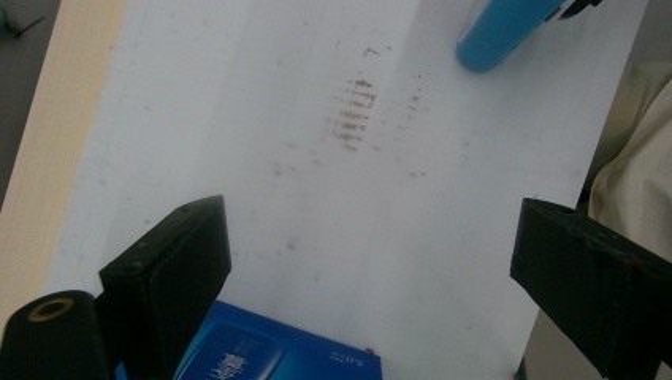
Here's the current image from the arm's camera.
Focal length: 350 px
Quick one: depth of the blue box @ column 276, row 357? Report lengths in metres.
0.29 m.
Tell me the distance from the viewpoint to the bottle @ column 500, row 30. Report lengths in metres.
0.27 m.
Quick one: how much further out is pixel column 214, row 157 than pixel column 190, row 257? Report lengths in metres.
0.29 m.
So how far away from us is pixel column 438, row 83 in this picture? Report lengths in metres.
0.35 m.
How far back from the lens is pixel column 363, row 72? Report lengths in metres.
0.35 m.
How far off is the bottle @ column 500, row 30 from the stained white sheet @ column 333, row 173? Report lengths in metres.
0.19 m.
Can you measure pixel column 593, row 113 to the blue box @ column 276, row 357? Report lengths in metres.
0.38 m.
